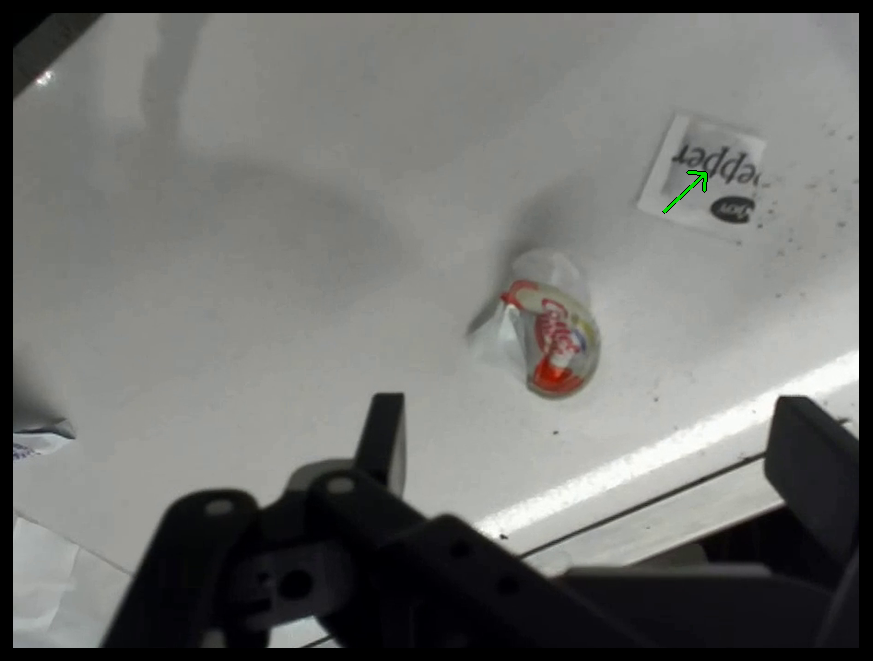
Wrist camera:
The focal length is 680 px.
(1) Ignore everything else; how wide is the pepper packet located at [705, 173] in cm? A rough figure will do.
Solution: Approximately 3 cm
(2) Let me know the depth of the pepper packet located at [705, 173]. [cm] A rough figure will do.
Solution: Approximately 18 cm
